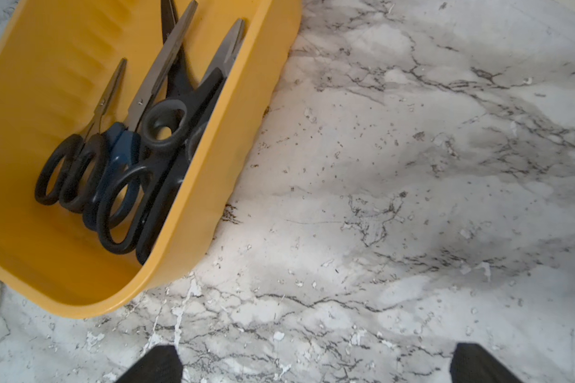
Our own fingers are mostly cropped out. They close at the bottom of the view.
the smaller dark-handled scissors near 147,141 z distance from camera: 18.9 centimetres
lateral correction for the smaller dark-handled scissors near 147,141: Left
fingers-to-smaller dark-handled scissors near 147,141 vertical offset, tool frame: Up 2.7 centimetres
